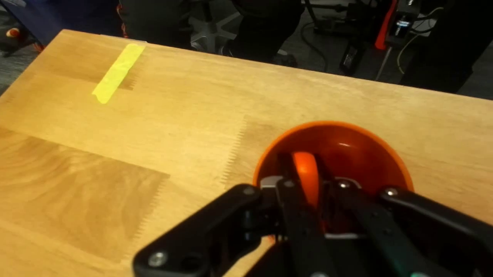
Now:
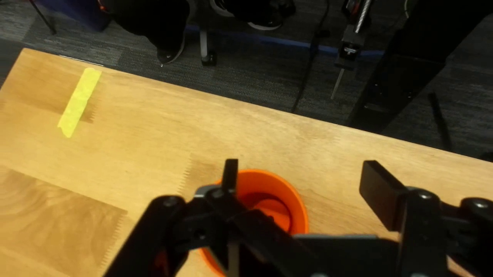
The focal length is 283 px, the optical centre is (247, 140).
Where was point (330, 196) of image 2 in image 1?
[412, 152]
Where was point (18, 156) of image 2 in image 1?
[41, 122]
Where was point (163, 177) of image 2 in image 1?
[213, 139]
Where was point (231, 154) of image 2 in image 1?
[291, 115]
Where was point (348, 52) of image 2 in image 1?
[399, 26]
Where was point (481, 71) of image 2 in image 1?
hidden
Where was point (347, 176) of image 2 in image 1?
[426, 132]
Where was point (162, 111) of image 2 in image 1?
[211, 78]
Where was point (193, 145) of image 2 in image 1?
[246, 107]
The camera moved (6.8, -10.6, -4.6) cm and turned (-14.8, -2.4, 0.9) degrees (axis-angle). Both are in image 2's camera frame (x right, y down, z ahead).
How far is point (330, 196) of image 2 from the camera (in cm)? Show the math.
Match in image 1: (412, 152)
Lens distortion: small
With the camera's turn undone = (412, 152) rotated by (14.8, 2.4, -0.9) degrees = (432, 74)
Shift in y = 74 - 196 = -122 px
Pixels from centre = 74 - 140 = -66 px
Depth = (focal length * move down - pixels from centre * move ahead) / shift = (283 * (-10.6) - (-66) * (-4.6)) / (-122) = (-2999.8 - 303.6) / (-122) = -3303.4 / (-122) = 27.1 cm
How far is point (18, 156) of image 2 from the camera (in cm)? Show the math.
Match in image 1: (41, 122)
Lens distortion: small
With the camera's turn undone = (41, 122) rotated by (14.8, 2.4, -0.9) degrees = (48, 51)
Shift in y = 51 - 156 = -105 px
Pixels from centre = 51 - 140 = -89 px
Depth = (focal length * move down - pixels from centre * move ahead) / shift = (283 * (-10.6) - (-89) * (-4.6)) / (-105) = (-2999.8 - 409.4) / (-105) = -3409.2 / (-105) = 32.5 cm
